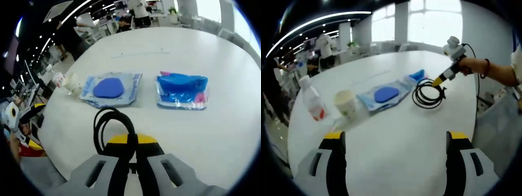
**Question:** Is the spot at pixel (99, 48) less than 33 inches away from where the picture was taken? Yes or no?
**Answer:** Yes.

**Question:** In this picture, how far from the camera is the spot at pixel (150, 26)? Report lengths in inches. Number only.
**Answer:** 71.8

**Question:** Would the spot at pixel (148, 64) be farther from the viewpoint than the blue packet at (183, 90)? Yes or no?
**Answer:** Yes.

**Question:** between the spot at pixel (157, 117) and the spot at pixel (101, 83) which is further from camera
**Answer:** spot at pixel (101, 83)

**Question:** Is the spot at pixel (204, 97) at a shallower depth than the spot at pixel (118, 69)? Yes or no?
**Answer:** Yes.

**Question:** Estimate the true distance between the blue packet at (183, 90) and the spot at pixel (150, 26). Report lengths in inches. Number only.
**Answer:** 102.5

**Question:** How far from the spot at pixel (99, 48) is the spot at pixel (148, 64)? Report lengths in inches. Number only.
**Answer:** 20.7

